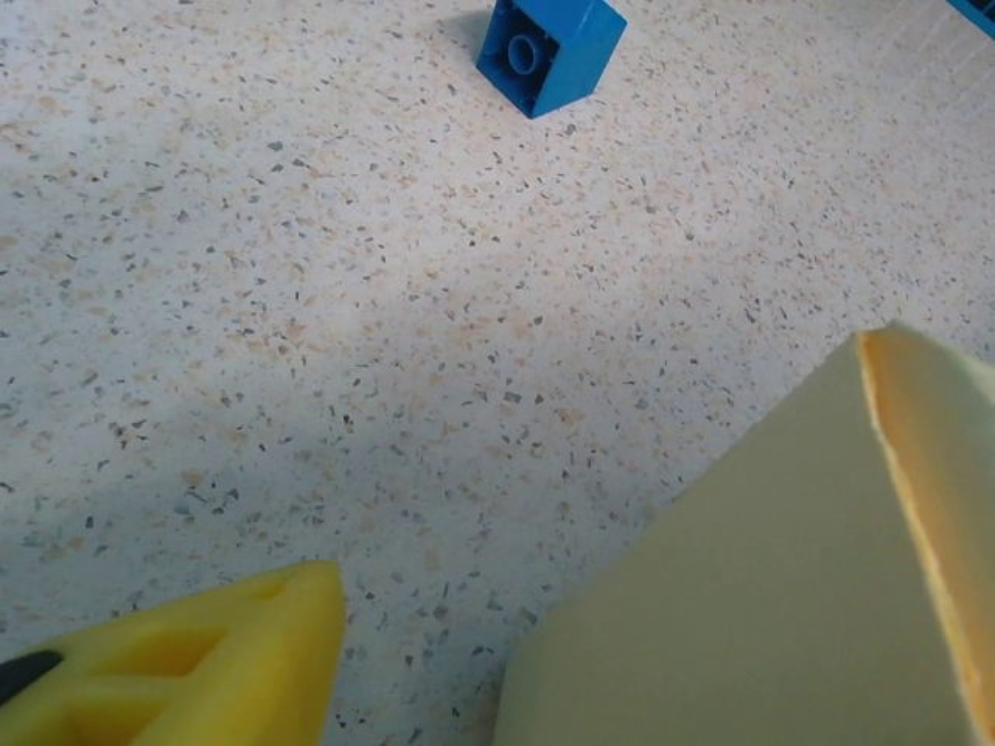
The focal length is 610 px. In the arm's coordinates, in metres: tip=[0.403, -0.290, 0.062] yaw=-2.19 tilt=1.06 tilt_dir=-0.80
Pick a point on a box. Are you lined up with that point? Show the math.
Box: at (778, 591)
Spot straight below the gripper: (439, 637)
Offset right in the image: about 0.017 m
Offset up in the image: about -0.006 m, after correcting for the viewing angle (in raw pixels, the point is above the landing spot)
Image right, in the arm's axes = (cos(yaw), sin(yaw)) = (cos(-2.19), sin(-2.19)) = (-0.580, -0.814)
Image up, in the arm's axes = (-sin(yaw), cos(yaw)) = (0.814, -0.580)
Move = offset right * image right + offset up * image up = 0.017 * (-0.580, -0.814) + (-0.006) * (0.814, -0.580) = (-0.015, -0.010) m
New position = tip + move = (0.403, -0.290) + (-0.015, -0.010) = (0.388, -0.300) m
Length of the move = sqrt((-0.015)^2 + (-0.010)^2) = 0.018 m
Lined up (within 0.02 m)? 0.018 < 0.02, so yes
